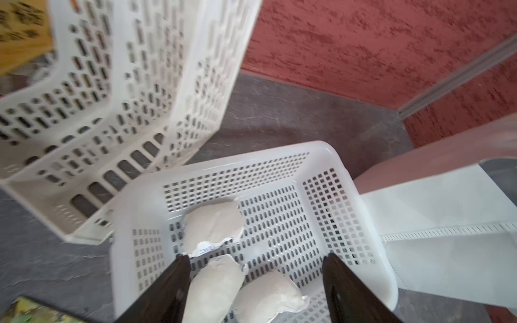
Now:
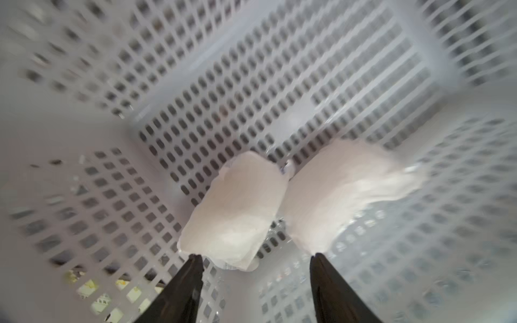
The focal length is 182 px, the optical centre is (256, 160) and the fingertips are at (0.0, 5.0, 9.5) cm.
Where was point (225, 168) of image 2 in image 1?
[216, 261]
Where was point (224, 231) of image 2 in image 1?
[204, 304]
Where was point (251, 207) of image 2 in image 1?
[224, 290]
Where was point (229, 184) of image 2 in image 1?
[215, 271]
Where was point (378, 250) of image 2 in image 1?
out of view
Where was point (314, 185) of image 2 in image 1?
[262, 289]
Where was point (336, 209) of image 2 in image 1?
[268, 307]
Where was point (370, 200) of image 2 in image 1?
[284, 308]
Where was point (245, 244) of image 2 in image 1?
[213, 317]
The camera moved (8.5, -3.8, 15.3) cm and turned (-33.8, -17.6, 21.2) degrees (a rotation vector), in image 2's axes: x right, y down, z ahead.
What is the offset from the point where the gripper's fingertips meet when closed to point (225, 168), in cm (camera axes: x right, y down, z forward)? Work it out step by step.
Same point in image 1: (216, 261)
Lens distortion: small
With the camera's turn undone = (216, 261) rotated by (33.8, 17.6, -21.2) degrees = (290, 143)
Disparity in x = 290 - 225 = 65 px
Pixels from centre = 290 - 256 = 34 px
Depth = (focal length · move right - pixels from centre · move ahead) / disparity = (182 · 8.5 - 34 · 15.3) / 65 = (1547 - 520.2) / 65 = 1026.8 / 65 = 15.8 cm
Right of the camera = (x - centre x) · depth / focal length = (225 - 256) · 15.8 / 182 = -2.7 cm
Down from the camera = (y - centre y) · depth / focal length = (168 - 160) · 15.8 / 182 = 0.7 cm
Offset = (right, down, depth) - fingertips = (-2.7, 0.7, 15.8) - (0.0, 5.0, 9.5) = (-2.7, -4.3, 6.3) cm
If I closed now, would that point be between the fingertips? no
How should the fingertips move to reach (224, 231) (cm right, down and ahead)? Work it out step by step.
Same point in image 1: (204, 304)
Lens distortion: small
With the camera's turn undone = (204, 304) rotated by (33.8, 17.6, -21.2) degrees = (292, 173)
Disparity in x = 292 - 224 = 68 px
Pixels from centre = 292 - 256 = 36 px
Depth = (focal length · move right - pixels from centre · move ahead) / disparity = (182 · 8.5 - 36 · 15.3) / 68 = (1547 - 550.8) / 68 = 996.2 / 68 = 14.7 cm
Right of the camera ≈ -2.6 cm
Down from the camera ≈ 5.4 cm
Offset = (right, down, depth) - fingertips = (-2.6, 5.4, 14.7) - (0.0, 5.0, 9.5) = (-2.6, 0.4, 5.2) cm
If I closed now, would that point be between the fingertips? no
